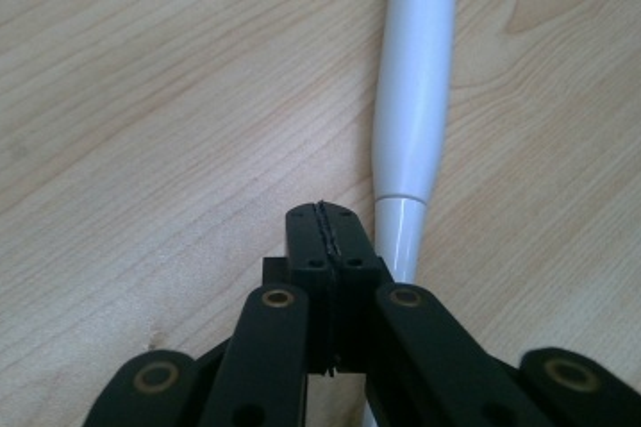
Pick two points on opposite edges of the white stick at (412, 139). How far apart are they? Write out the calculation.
Actual size ≈ 2.3 cm
Endpoints: (374, 136), (441, 142)
Apparent size = √((441 − 374)² + (142 − 136)²) = 67 px
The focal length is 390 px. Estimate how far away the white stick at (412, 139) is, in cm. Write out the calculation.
Depth = focal length × actual size ÷ apparent size = 390 × 2.3 ÷ 67 = 13.4 cm
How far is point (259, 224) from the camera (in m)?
0.133
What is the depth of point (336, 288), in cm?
7.8
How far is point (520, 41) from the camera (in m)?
0.164
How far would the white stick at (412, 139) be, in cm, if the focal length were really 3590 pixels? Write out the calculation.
Depth = focal length × actual size ÷ apparent size = 3590 × 2.3 ÷ 67 = 123.2 cm
